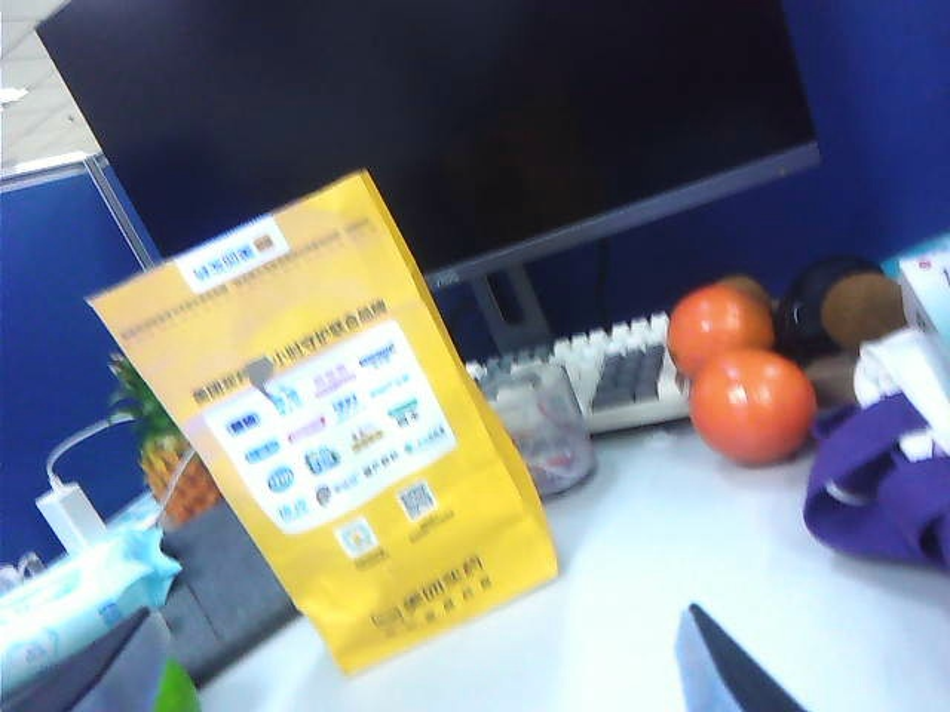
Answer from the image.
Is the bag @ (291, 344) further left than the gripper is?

Yes.

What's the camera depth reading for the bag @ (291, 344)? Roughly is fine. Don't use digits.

Thirty-six centimetres.

